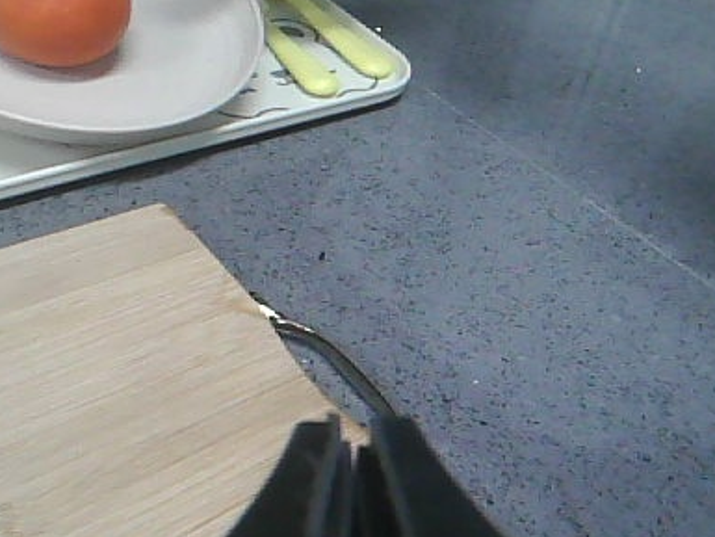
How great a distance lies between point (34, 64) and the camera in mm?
441

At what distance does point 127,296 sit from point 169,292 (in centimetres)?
1.6

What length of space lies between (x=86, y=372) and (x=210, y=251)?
97 mm

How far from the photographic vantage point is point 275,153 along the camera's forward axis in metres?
0.466

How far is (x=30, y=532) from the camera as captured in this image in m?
0.271

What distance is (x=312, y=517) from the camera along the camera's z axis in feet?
0.302

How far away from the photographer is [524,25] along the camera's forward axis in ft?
2.088

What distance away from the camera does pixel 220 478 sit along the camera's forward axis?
0.966 ft

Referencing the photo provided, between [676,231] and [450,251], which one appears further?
[676,231]

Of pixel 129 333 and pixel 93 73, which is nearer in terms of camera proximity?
pixel 129 333

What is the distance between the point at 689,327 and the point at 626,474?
10.1cm

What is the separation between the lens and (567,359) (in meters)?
0.386

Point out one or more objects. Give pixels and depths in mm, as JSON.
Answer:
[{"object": "plate", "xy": [186, 38], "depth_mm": 495}, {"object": "wooden cutting board", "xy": [0, 422], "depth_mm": 297}]

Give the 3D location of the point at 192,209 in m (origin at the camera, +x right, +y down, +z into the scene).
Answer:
(-0.076, -0.027, 0.419)

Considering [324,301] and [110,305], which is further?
[324,301]

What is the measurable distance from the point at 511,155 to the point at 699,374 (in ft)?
0.545

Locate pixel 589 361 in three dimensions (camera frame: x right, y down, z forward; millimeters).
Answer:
(98, 39, 387)

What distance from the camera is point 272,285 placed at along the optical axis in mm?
389
